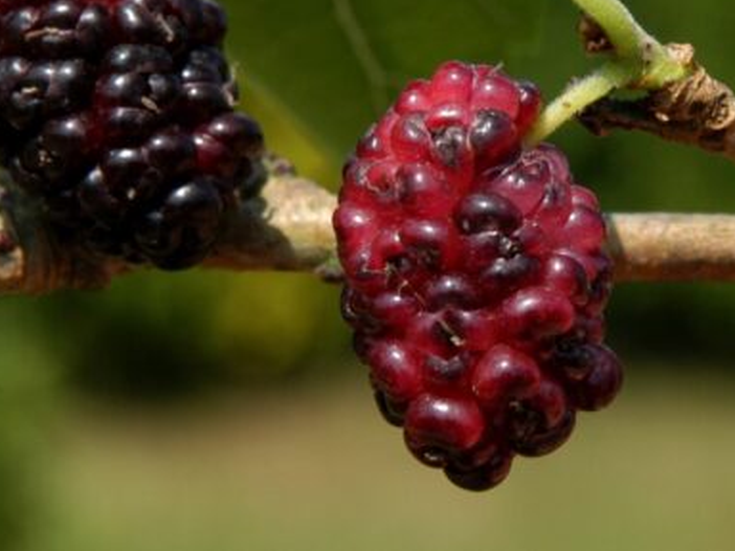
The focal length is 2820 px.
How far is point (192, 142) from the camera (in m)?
0.155
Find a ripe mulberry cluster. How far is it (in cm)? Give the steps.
Pixel: (473, 278)
Endpoints: (443, 67), (504, 477)
Span in pixels = √((504 - 443)² + (477 - 67)²) = 415 px
True span ≈ 2.0 cm
Distance from the camera = focal length × true span / span in pixels = 2820 × 2.0 / 415 = 13.6 cm
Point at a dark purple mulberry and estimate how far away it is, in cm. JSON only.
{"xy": [106, 88], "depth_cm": 15.3}
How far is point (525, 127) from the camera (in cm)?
14.3
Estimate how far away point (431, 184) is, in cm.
13.9
